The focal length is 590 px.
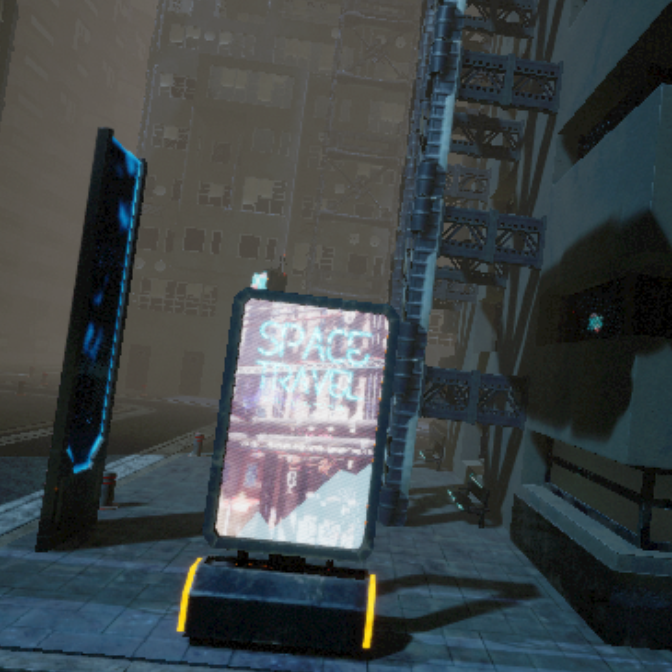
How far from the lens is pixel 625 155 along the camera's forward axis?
7.46 m

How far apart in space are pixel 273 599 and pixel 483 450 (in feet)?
38.2

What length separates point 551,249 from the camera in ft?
33.4

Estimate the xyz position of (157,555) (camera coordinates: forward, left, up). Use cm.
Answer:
(799, 229, -287)

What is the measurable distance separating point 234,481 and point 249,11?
115 ft

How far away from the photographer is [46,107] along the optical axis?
51.1m

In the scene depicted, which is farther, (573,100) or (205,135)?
(205,135)

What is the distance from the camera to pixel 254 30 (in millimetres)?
35331

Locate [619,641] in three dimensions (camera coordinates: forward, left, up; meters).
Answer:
(6.27, -3.18, -3.42)

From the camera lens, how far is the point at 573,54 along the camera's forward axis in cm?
1025

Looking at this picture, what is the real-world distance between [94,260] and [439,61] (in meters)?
7.06

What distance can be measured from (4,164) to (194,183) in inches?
792

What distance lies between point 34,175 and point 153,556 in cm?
5011

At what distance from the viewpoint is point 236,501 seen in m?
11.2

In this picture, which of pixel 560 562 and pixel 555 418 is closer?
pixel 560 562

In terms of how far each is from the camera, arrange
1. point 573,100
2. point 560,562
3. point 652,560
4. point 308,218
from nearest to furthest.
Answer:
point 652,560, point 560,562, point 573,100, point 308,218

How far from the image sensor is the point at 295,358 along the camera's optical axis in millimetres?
32770

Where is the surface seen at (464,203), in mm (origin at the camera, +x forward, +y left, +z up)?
(19541, -4414, 4467)

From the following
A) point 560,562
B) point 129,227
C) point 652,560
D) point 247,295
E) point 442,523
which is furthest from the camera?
point 442,523

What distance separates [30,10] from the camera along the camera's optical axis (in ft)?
151

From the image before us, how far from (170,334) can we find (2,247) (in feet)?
69.5

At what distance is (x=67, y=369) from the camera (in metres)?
7.86

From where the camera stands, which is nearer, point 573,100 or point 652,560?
point 652,560
